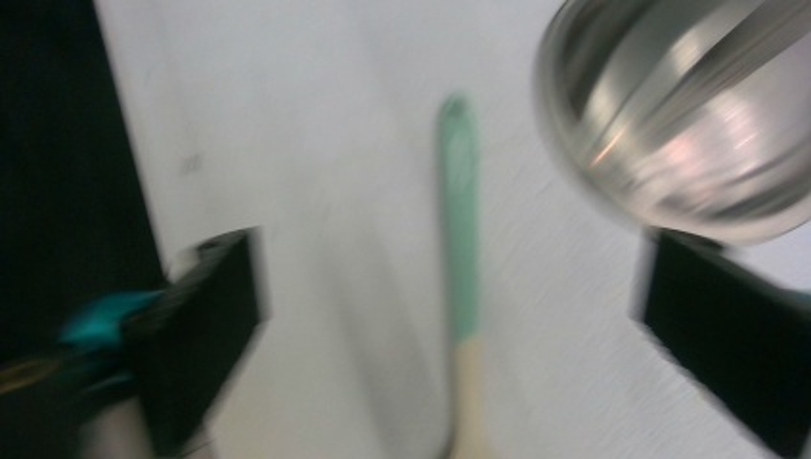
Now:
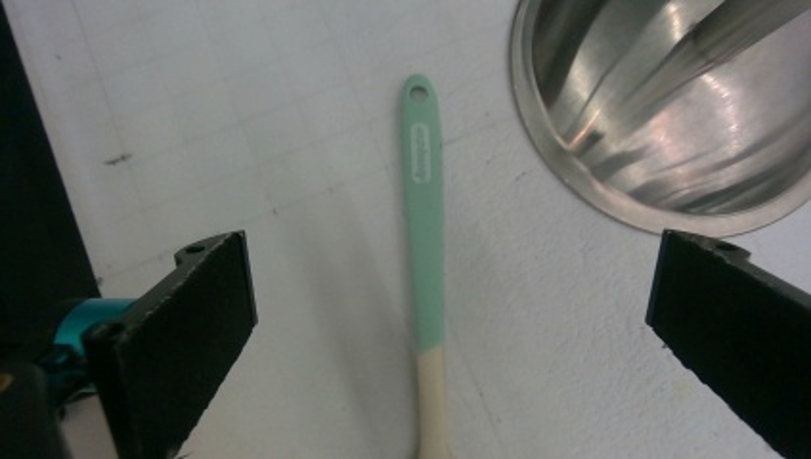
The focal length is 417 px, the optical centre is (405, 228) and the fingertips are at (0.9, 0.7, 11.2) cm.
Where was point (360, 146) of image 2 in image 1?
[405, 155]
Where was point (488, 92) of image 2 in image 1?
[520, 110]
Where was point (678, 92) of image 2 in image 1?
[692, 116]
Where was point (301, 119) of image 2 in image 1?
[353, 131]
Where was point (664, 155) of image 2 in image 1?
[684, 172]
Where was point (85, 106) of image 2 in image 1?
[167, 117]
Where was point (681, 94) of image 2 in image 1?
[696, 118]
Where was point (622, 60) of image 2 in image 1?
[640, 86]
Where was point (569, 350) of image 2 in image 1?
[596, 346]
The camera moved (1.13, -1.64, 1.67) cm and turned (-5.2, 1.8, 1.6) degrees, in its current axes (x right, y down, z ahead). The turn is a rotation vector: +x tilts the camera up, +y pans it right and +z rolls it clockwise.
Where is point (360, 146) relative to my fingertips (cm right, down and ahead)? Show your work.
Match in image 1: (405, 155)
Lens distortion: small
With the camera's turn undone = (405, 155) rotated by (5.2, -1.8, -1.6) degrees = (389, 115)
Parallax in y = 115 − 146 = -31 px
Pixels from centre = 115 − 228 = -113 px
Depth = (focal length × move down − pixels from centre × move ahead) / parallax = (417 × (-1.64) − (-113) × 1.67) / (-31) = (-683.88 − (-188.71)) / (-31) = -495.17 / (-31) = 16.0 cm
Right of the camera = (x − centre x) × depth / focal length = (360 − 405) × 16.0 / 417 = -1.7 cm
Down from the camera = (y − centre y) × depth / focal length = (146 − 228) × 16.0 / 417 = -3.1 cm
From the fingertips = (right, down, depth) − fingertips = (-1.7, -3.1, 16.0) − (0.9, 0.7, 11.2) = (-2.6, -3.8, 4.8) cm
If I closed now, would that point be between the fingertips? no
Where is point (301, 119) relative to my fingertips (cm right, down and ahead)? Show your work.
Match in image 1: (353, 131)
Lens distortion: small
With the camera's turn undone = (353, 131) rotated by (5.2, -1.8, -1.6) degrees = (335, 91)
Parallax in x = 335 − 301 = 34 px
Pixels from centre = 335 − 405 = -70 px
Depth = (focal length × move right − pixels from centre × move ahead) / parallax = (417 × 1.13 − (-70) × 1.67) / 34 = (471.21 − (-116.9)) / 34 = 588.11 / 34 = 17.3 cm
Right of the camera = (x − centre x) × depth / focal length = (301 − 405) × 17.3 / 417 = -4.3 cm
Down from the camera = (y − centre y) × depth / focal length = (119 − 228) × 17.3 / 417 = -4.5 cm
From the fingertips = (right, down, depth) − fingertips = (-4.3, -4.5, 17.3) − (0.9, 0.7, 11.2) = (-5.2, -5.2, 6.1) cm
If I closed now, would that point be between the fingertips? no
